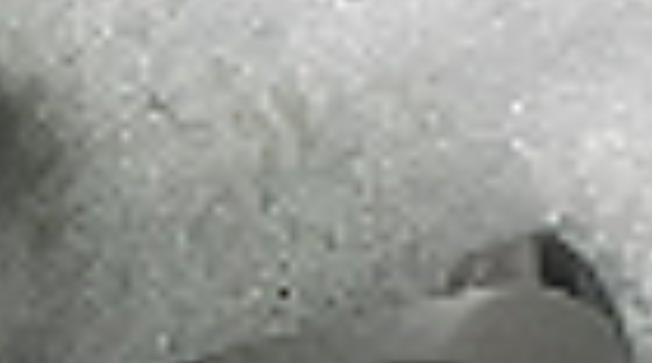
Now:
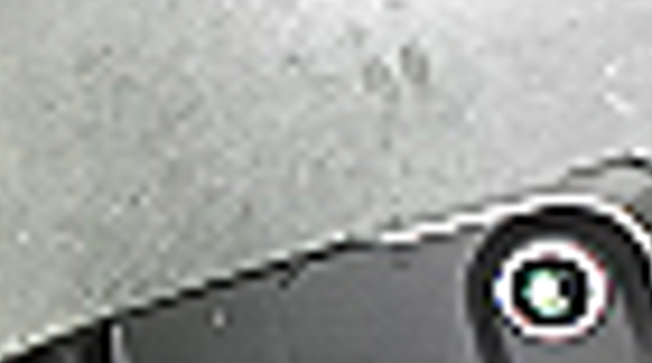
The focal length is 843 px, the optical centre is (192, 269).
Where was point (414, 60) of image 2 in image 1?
[289, 103]
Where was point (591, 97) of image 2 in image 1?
[496, 144]
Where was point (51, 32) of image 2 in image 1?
out of view
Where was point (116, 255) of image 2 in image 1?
out of view
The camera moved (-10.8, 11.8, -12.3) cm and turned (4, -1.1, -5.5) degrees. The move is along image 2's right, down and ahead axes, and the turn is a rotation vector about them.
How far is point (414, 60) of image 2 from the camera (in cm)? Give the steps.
Same point in image 1: (289, 103)
Lens distortion: small
Without the rotation = (289, 103) rotated by (-4, 1.1, 5.5) degrees = (317, 174)
Disparity in y = 174 - 60 = 114 px
Pixels from centre = 174 - 269 = -95 px
Depth = (focal length · move down - pixels from centre · move ahead) / disparity = (843 · 11.8 - (-95) · (-12.3)) / 114 = (9947.4 - 1168.5) / 114 = 8778.9 / 114 = 77.0 cm
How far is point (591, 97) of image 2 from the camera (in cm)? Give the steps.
Same point in image 1: (496, 144)
Lens distortion: small
Without the rotation = (496, 144) rotated by (-4, 1.1, 5.5) degrees = (520, 233)
Disparity in y = 233 - 97 = 136 px
Pixels from centre = 233 - 269 = -36 px
Depth = (focal length · move down - pixels from centre · move ahead) / disparity = (843 · 11.8 - (-36) · (-12.3)) / 136 = (9947.4 - 442.8) / 136 = 9504.6 / 136 = 69.9 cm
